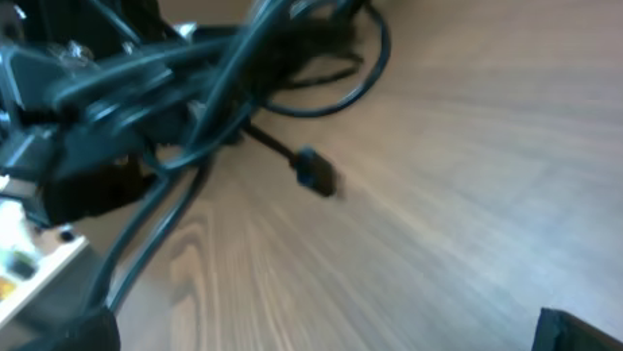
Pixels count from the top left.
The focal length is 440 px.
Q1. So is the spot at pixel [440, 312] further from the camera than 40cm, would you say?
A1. no

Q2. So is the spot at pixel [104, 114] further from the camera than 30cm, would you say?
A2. no

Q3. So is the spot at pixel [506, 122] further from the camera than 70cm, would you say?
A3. no

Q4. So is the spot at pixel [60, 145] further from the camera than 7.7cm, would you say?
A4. yes

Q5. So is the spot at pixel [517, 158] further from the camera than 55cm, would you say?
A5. no

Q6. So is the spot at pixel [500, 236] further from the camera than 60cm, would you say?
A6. no

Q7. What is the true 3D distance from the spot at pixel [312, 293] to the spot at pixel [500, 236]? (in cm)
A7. approx. 17.4cm

